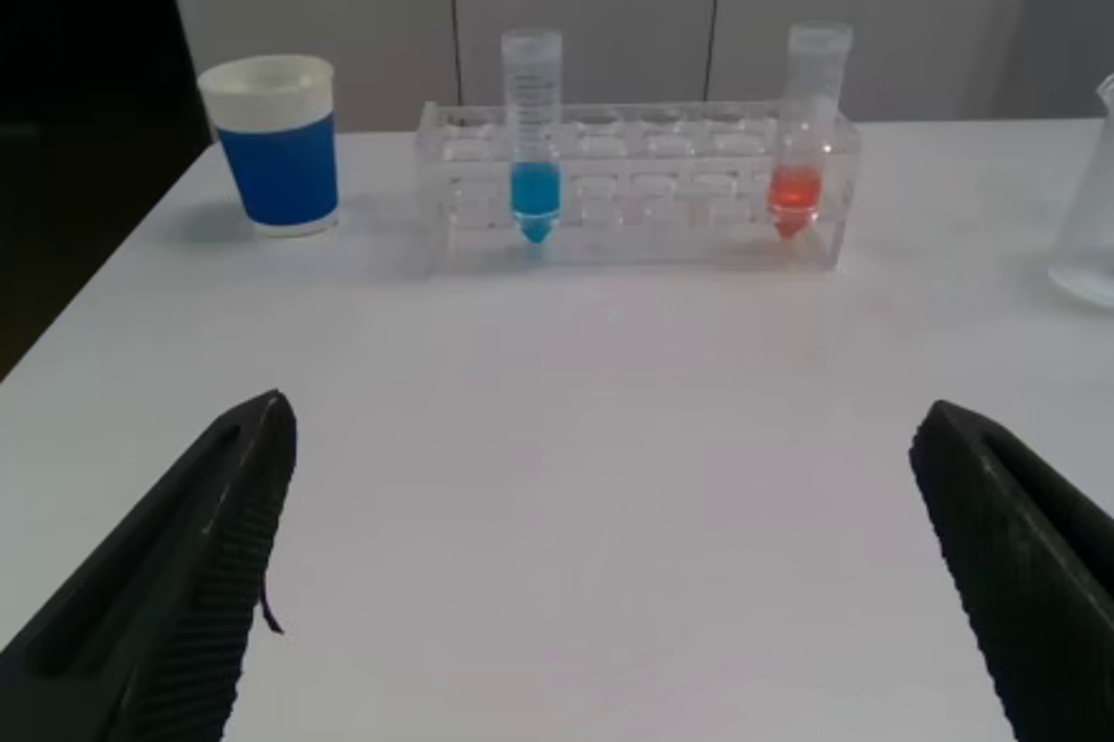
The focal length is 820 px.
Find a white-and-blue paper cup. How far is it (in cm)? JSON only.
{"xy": [269, 92], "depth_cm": 45.2}
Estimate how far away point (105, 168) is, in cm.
265.6
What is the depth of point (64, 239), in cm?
228.7
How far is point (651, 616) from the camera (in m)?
0.283
